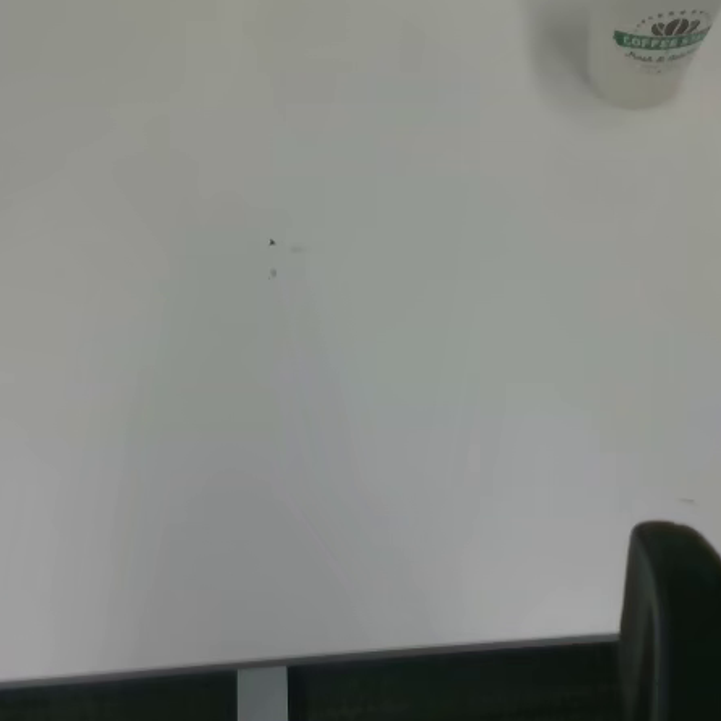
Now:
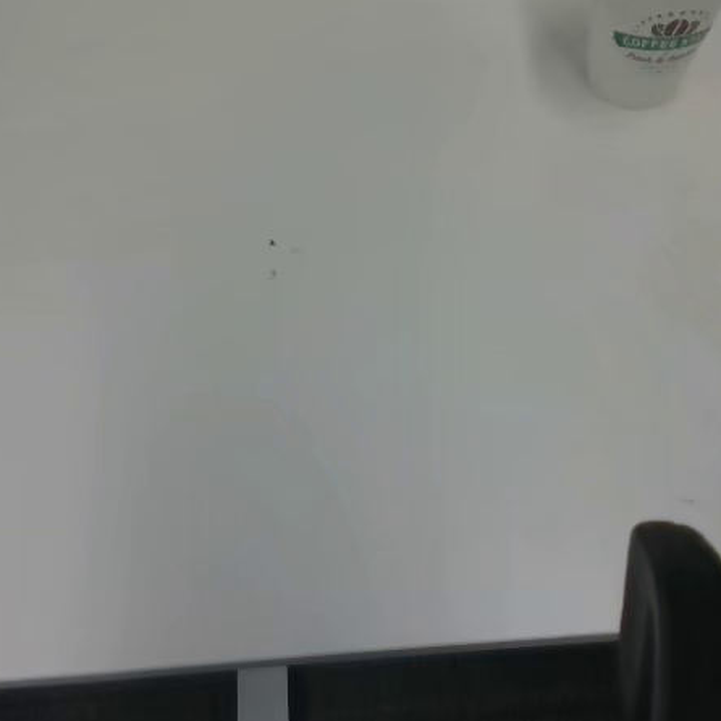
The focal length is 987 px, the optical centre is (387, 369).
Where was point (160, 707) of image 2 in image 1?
[160, 707]
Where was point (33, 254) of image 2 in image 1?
[32, 253]
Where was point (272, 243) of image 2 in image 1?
[272, 242]
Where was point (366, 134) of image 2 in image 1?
[366, 134]
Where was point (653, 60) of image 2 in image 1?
[654, 60]
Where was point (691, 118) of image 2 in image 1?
[691, 118]
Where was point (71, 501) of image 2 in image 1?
[71, 501]
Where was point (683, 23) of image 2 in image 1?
[683, 22]
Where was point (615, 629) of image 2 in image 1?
[615, 630]
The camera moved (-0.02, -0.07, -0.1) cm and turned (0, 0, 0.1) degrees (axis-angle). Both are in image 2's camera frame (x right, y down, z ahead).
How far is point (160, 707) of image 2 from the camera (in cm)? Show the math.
In image 1: (160, 707)
Lens distortion: small
Corrected for the turn = (160, 707) rotated by (0, 0, -0.1) degrees = (161, 707)
Parallax in x = 161 - 160 = 1 px, too small to triangulate
Estimated depth ≈ 123.7 cm
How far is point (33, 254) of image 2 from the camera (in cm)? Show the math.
In image 1: (32, 253)
Lens distortion: small
Corrected for the turn = (32, 253) rotated by (0, 0, -0.1) degrees = (32, 254)
Parallax in x = 32 - 33 = -1 px, too small to triangulate
Estimated depth ≈ 57.3 cm
